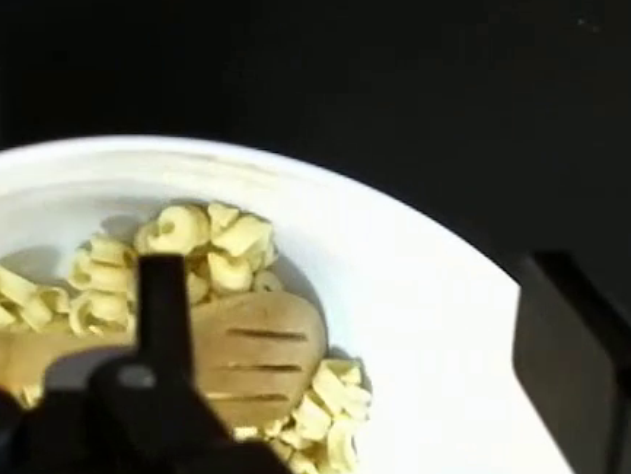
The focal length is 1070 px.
<question>depth check: point (496, 32) beyond point (200, 473)? Reply YES or NO.</question>
<answer>YES</answer>
<question>depth check: point (37, 3) beyond point (573, 276)? Reply YES or NO.</question>
<answer>YES</answer>
<question>Kindly provide the distance between point (389, 2) and point (369, 63). In cm, please.</question>
<answer>2.6 cm</answer>
<question>Camera distance of point (389, 2)? In cm, please.</question>
<answer>44.6 cm</answer>
<question>how far away is point (369, 63) from the camera in this shot
In cm, please.</question>
<answer>45.1 cm</answer>
